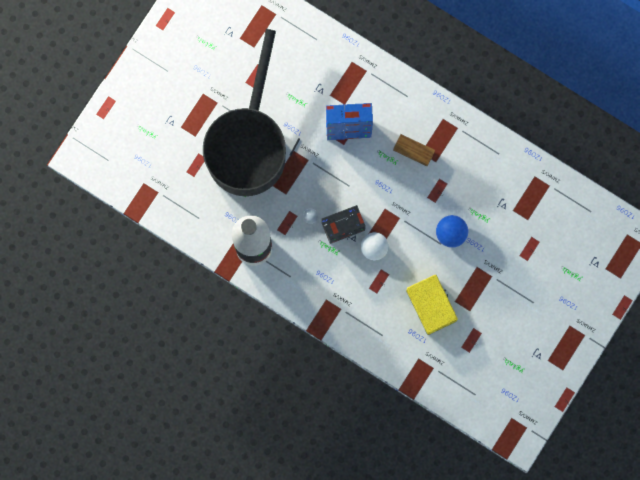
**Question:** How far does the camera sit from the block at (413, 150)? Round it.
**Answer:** ~4.3 m

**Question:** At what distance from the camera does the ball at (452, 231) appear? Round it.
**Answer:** ~4.3 m

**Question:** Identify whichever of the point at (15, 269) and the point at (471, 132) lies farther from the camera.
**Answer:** the point at (15, 269)

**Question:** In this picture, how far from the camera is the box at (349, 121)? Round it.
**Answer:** ~4.2 m

